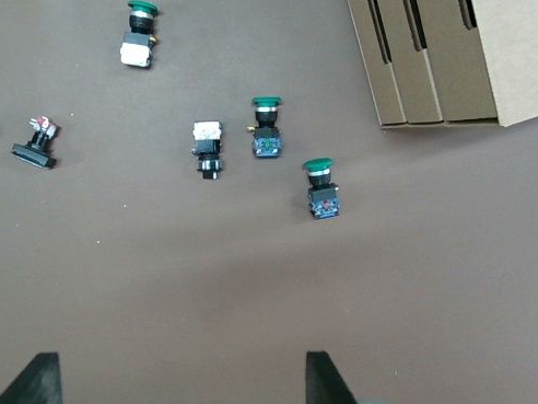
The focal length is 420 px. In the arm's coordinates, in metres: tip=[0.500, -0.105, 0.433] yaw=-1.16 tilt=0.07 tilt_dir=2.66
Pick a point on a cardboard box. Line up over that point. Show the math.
Cardboard box: pixel (455, 23)
Spot straight below the gripper: (214, 204)
Gap right in the picture ≈ 0.206 m
Gap up in the picture ≈ 0.179 m
Picture right, in the arm's axes = (cos(yaw), sin(yaw)) = (cos(-1.16), sin(-1.16)) = (0.399, -0.917)
Picture up, in the arm's axes = (-sin(yaw), cos(yaw)) = (0.917, 0.399)
Move = gap right × picture right + gap up × picture up = 0.206 × (0.399, -0.917) + 0.179 × (0.917, 0.399) = (0.246, -0.117) m
New position = tip + move = (0.500, -0.105) + (0.246, -0.117) = (0.746, -0.222) m
Distance to move = √(0.246² + (-0.117)²) = 0.272 m
Lined up before moving (within 0.02 m)? 0.272 ≥ 0.02, so no
